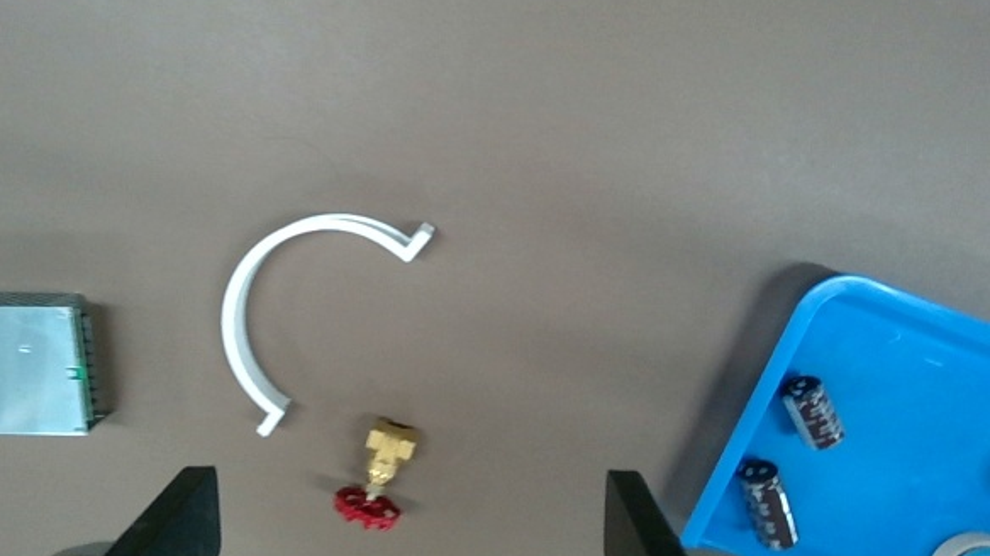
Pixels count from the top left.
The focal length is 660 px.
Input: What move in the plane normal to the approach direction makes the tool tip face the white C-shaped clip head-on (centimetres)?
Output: Move 2.4 centimetres left and 4.4 centimetres up to align with the white C-shaped clip.
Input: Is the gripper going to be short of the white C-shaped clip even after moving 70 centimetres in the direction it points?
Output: nope
